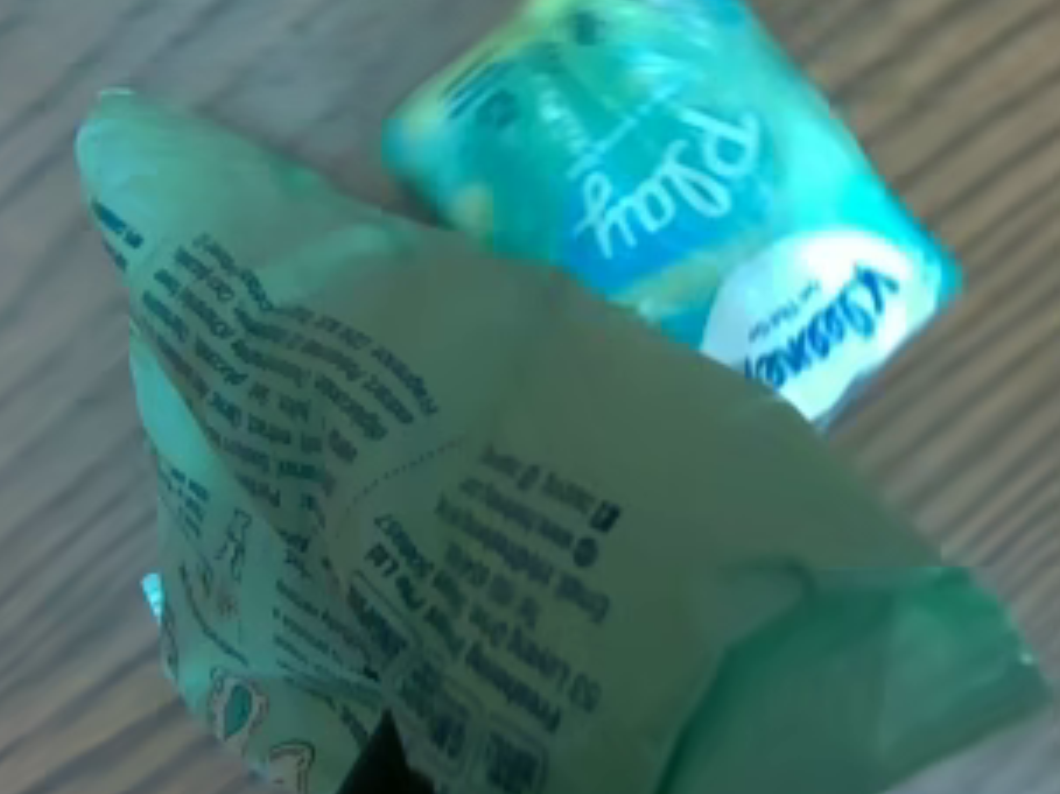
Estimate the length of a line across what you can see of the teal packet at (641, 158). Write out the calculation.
Real size ≈ 7.3 cm
Opposite edges: (511, 22), (856, 385)
Size in the image = √((856 - 511)² + (385 - 22)²) = 501 px
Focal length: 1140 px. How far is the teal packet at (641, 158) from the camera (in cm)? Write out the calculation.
Depth = focal length × real size / size in the image = 1140 × 7.3 / 501 = 16.6 cm
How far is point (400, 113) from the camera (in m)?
0.17
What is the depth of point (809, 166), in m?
0.17
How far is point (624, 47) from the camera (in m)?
0.16
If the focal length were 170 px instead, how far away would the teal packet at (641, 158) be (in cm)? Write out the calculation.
Depth = focal length × real size / size in the image = 170 × 7.3 / 501 = 2.5 cm
